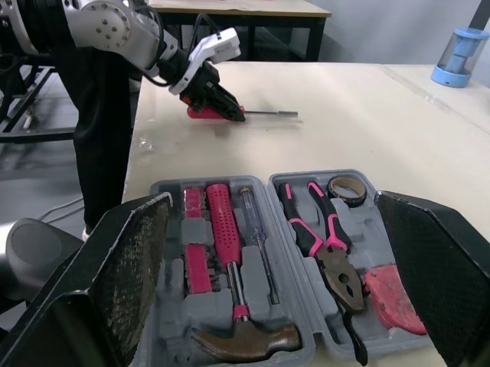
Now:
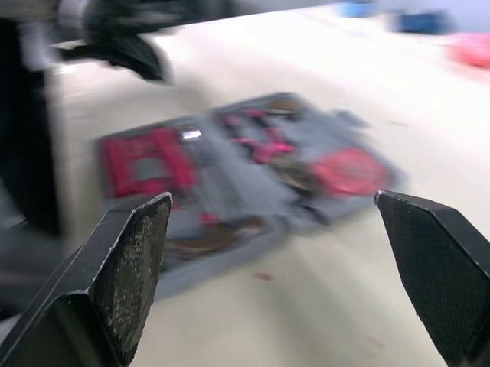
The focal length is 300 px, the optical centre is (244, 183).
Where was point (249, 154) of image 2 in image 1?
[296, 239]
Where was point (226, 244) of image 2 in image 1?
[250, 349]
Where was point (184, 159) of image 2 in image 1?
[231, 228]
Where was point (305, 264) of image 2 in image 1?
out of view
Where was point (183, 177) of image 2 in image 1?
[226, 250]
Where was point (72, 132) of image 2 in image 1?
[136, 162]
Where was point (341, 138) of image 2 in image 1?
hidden
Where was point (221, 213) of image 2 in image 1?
[254, 308]
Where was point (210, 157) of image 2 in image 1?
[257, 233]
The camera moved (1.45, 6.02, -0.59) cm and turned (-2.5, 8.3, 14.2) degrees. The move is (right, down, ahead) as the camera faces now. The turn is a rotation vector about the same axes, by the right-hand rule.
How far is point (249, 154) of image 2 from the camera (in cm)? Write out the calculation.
Match in image 1: (296, 239)
Lens distortion: small
With the camera's turn undone = (296, 239) rotated by (2.5, -8.3, -14.2) degrees = (262, 216)
Disparity in y = 216 - 154 = 62 px
Pixels from centre = 216 - 183 = 33 px
Depth = (focal length × move down - pixels from centre × move ahead) / disparity = (300 × 6.02 - 33 × (-0.59)) / 62 = (1806 - (-19.47)) / 62 = 1825.47 / 62 = 29.4 cm
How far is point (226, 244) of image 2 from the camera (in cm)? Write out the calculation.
Match in image 1: (250, 349)
Lens distortion: small
With the camera's turn undone = (250, 349) rotated by (2.5, -8.3, -14.2) degrees = (245, 331)
Disparity in y = 331 - 244 = 87 px
Pixels from centre = 331 - 183 = 148 px
Depth = (focal length × move down - pixels from centre × move ahead) / disparity = (300 × 6.02 - 148 × (-0.59)) / 87 = (1806 - (-87.32)) / 87 = 1893.32 / 87 = 21.8 cm
